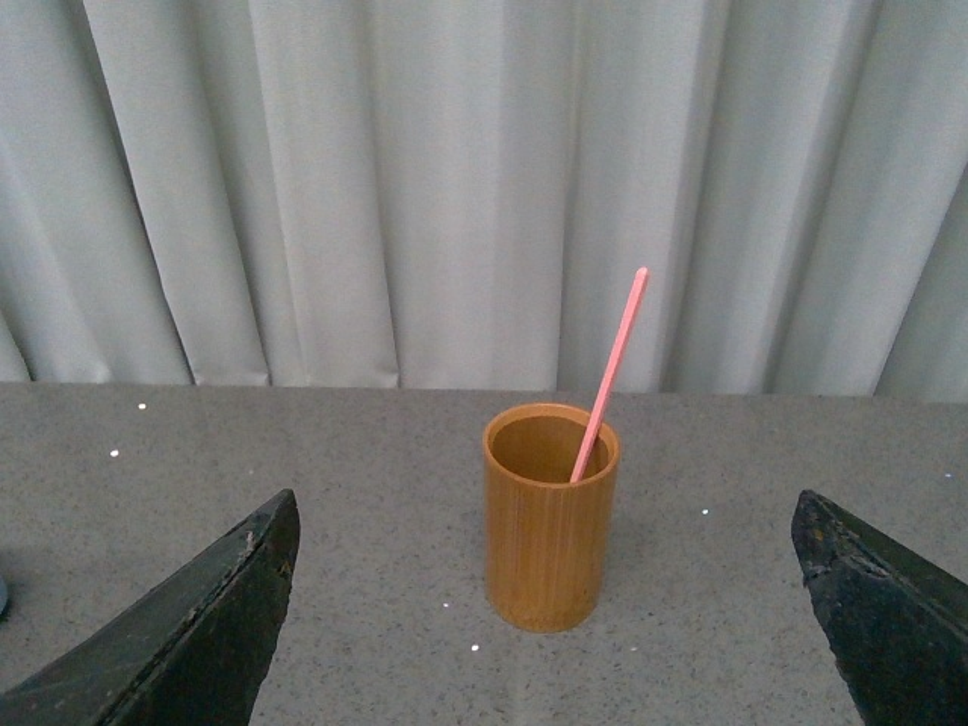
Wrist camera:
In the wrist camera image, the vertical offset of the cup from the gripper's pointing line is 17.9 cm down.
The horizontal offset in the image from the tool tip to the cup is 2.9 cm right.
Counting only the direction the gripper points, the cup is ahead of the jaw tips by 18.0 cm.
